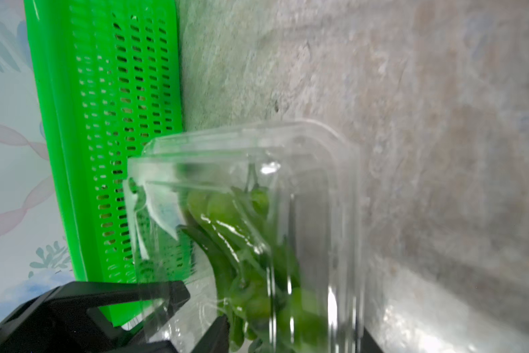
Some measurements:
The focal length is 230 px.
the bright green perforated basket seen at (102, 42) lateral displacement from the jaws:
15.6 cm left
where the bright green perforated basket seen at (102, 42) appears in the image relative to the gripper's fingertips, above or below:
above
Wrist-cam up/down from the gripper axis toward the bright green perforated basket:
up
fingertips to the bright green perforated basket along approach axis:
15.4 cm
